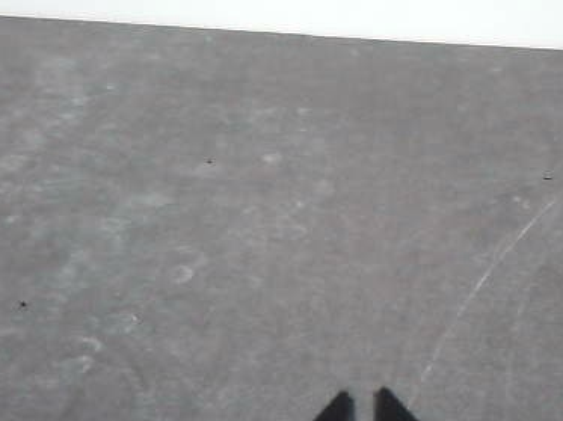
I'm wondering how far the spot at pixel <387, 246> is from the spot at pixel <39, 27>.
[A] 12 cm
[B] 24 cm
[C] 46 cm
[C]
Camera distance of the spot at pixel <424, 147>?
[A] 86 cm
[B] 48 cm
[B]
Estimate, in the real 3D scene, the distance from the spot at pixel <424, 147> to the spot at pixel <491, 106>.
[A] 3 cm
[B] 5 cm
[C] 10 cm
[C]
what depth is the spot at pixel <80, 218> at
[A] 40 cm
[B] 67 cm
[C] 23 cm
[A]
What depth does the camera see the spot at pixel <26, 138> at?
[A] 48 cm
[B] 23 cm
[A]
